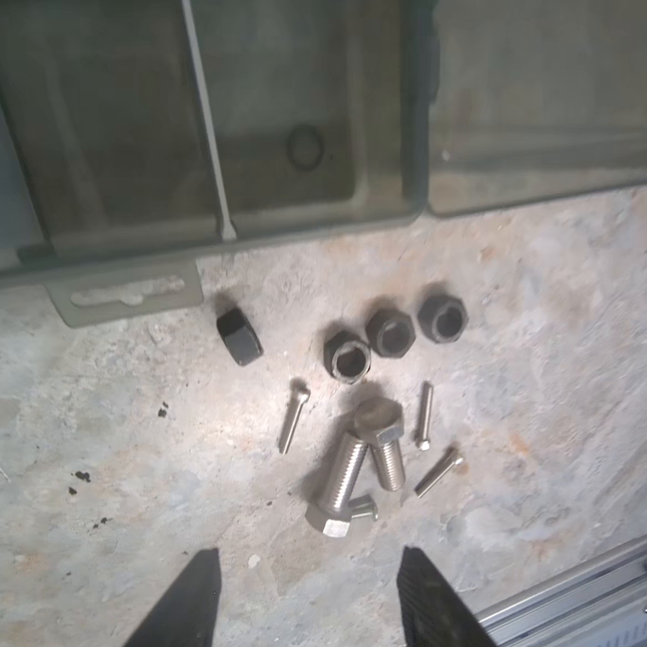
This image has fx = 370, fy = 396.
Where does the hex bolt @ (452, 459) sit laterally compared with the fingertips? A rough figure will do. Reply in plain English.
Measured sideways from the fingers, the position of the hex bolt @ (452, 459) is 0.08 m right.
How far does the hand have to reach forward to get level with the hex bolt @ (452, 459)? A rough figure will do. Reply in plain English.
The along-axis distance from the fingertips to the hex bolt @ (452, 459) works out to 0.11 m.
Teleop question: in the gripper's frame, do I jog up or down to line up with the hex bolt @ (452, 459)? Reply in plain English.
In the gripper's frame, the vertical direction toward the hex bolt @ (452, 459) is down.
